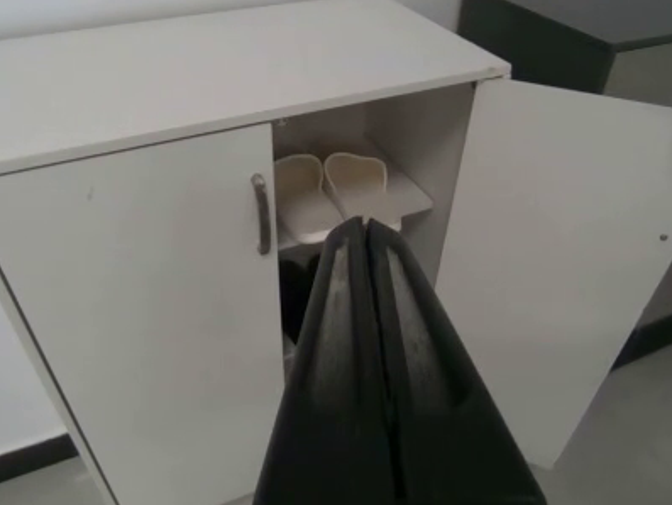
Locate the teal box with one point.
Not in frame.

Does this frame include the white slippers?
Yes.

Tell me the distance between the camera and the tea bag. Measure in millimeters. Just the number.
Not in the image.

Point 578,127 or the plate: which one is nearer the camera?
Can't see any plate.

